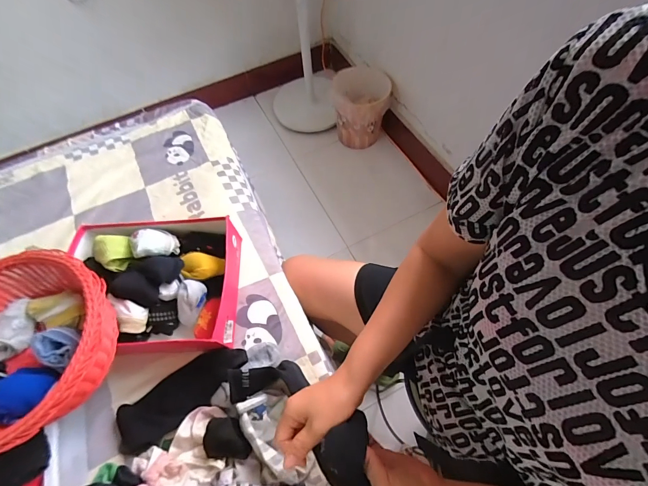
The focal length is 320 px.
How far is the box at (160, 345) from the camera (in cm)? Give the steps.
Opposite edges: (67, 252), (241, 252)
Physical size ≈ 34.3 cm
Size in pixels = 241 − 67 = 174 px
Depth = focal length × physical size / size in pixels = 320 × 34.3 / 174 = 63.1 cm
